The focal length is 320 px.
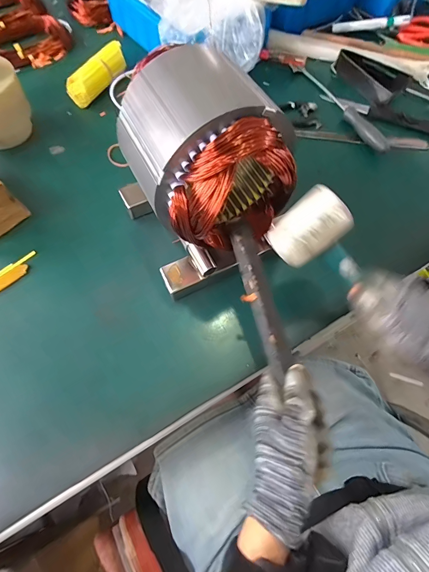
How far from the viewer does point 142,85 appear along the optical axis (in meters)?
0.291

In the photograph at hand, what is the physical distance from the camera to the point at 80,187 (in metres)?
0.460

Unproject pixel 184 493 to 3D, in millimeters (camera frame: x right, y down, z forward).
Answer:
(-41, 283, 438)

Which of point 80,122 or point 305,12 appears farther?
point 305,12

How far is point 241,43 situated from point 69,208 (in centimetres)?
36.5

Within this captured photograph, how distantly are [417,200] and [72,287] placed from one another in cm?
57.0

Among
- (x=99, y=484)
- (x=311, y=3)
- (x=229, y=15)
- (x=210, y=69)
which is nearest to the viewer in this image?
(x=210, y=69)

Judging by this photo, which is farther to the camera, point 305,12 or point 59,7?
point 59,7

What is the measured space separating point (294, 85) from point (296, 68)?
4.0cm

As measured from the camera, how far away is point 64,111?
1.760 ft

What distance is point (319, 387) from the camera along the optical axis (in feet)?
1.666

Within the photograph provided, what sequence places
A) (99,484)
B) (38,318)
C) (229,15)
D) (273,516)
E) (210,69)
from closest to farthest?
(273,516)
(210,69)
(38,318)
(229,15)
(99,484)

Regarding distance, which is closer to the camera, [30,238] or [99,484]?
[30,238]

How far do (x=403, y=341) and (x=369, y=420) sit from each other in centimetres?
20.3

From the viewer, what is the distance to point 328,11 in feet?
1.938

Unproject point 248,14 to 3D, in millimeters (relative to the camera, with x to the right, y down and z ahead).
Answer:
(52, -415, 489)

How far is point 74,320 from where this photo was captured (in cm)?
40.4

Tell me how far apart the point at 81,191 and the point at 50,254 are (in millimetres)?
102

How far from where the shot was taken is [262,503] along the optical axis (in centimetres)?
25.2

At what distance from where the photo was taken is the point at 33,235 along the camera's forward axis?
43.3cm

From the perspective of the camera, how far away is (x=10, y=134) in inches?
18.83

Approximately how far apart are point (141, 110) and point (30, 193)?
0.264 meters

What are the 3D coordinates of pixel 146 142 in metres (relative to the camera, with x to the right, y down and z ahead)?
(-0.061, -0.129, 0.289)
